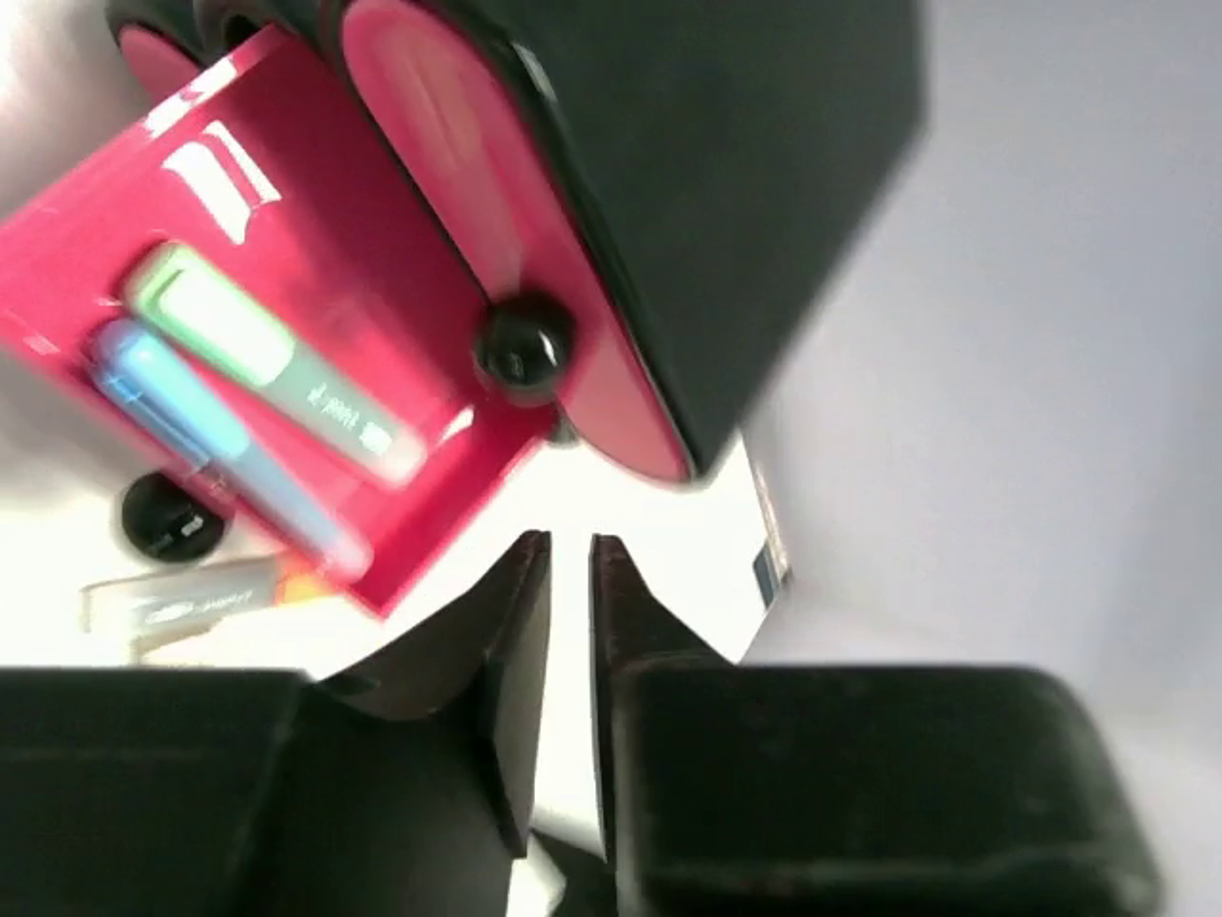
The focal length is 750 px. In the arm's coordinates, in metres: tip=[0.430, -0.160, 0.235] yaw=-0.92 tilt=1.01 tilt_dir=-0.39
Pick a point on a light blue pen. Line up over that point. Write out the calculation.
Light blue pen: pixel (142, 373)
Where the gripper would land: (227, 413)
Error right in the picture ≈ -0.019 m
Error up in the picture ≈ 0.017 m
Picture right, in the arm's axes = (cos(yaw), sin(yaw)) = (cos(-0.92), sin(-0.92)) = (0.606, -0.796)
Picture up, in the arm's axes = (-sin(yaw), cos(yaw)) = (0.796, 0.606)
Move = error right · picture right + error up · picture up = -0.019 · (0.606, -0.796) + 0.017 · (0.796, 0.606) = (0.002, 0.025) m
New position = tip + move = (0.430, -0.160) + (0.002, 0.025) = (0.432, -0.135) m
Length of the move = √(0.002² + 0.025²) = 0.025 m
Already lined up (within 0.02 m)? 0.025 ≥ 0.02, so no
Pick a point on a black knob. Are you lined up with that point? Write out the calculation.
Black knob: pixel (172, 526)
Where the gripper would land: (227, 413)
Error right in the picture ≈ -0.022 m
Error up in the picture ≈ -0.029 m
Picture right, in the arm's axes = (cos(yaw), sin(yaw)) = (cos(-0.92), sin(-0.92)) = (0.606, -0.796)
Picture up, in the arm's axes = (-sin(yaw), cos(yaw)) = (0.796, 0.606)
Move = error right · picture right + error up · picture up = -0.022 · (0.606, -0.796) + (-0.029) · (0.796, 0.606) = (-0.036, 0.000) m
New position = tip + move = (0.430, -0.160) + (-0.036, 0.000) = (0.394, -0.160) m
Length of the move = √((-0.036)² + 0.000²) = 0.036 m
Lined up (within 0.02 m)? 0.036 ≥ 0.02, so no
